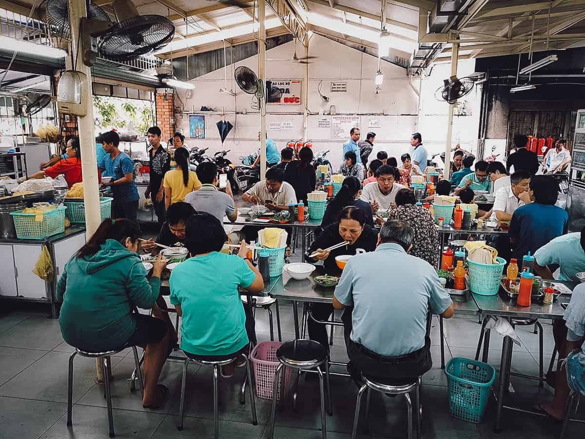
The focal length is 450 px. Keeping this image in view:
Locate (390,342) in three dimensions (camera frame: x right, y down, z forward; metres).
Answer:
(0.50, 0.63, 2.27)

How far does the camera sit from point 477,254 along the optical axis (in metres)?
2.85

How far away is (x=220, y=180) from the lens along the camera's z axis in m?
8.85

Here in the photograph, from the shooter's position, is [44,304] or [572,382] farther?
[44,304]

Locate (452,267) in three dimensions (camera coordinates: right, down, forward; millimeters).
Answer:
(1129, 340, 3158)

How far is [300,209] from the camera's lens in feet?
16.5

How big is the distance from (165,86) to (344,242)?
10.6 metres

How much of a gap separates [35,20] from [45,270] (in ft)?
17.2

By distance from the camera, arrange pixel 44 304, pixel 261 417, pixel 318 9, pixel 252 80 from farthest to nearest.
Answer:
pixel 318 9 > pixel 252 80 > pixel 44 304 > pixel 261 417

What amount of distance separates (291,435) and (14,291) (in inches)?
128

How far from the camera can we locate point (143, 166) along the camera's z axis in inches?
318

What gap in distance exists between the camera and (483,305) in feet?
8.84

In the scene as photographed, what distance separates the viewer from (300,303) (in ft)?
15.7

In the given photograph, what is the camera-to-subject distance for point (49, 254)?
14.0 ft

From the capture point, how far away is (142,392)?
3.06 metres

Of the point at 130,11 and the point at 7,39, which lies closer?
the point at 130,11

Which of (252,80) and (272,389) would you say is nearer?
(272,389)

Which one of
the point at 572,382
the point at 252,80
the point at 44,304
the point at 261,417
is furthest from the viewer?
the point at 252,80

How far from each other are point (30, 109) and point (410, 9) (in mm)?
8953

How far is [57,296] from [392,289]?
6.64 feet

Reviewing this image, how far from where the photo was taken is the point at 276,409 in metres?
2.86

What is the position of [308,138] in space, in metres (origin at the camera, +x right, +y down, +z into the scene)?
(0.46, -2.36, 13.08)

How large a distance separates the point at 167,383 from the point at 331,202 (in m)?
2.24
